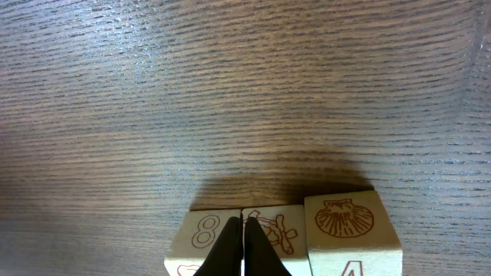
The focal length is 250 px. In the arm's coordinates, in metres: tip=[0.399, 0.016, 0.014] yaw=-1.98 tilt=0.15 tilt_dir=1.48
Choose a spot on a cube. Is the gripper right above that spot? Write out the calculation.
Cube: at (354, 244)
Spot straight below the gripper: (250, 189)
Offset right in the picture ~ 0.039 m
Offset up in the picture ~ 0.006 m (measured parallel to the ground, though from here the point appears below the landing spot)
Picture right, in the arm's axes = (cos(yaw), sin(yaw)) = (cos(-1.98), sin(-1.98)) = (-0.398, -0.917)
Picture up, in the arm's axes = (-sin(yaw), cos(yaw)) = (0.917, -0.398)
Move = offset right * picture right + offset up * picture up = 0.039 * (-0.398, -0.917) + 0.006 * (0.917, -0.398) = (-0.010, -0.038) m
Goal = tip + move = (0.399, 0.016) + (-0.010, -0.038) = (0.389, -0.022) m
Length of the move = sqrt((-0.010)**2 + (-0.038)**2) = 0.039 m
Lined up (within 0.02 m)? 0.039 >= 0.02, so no
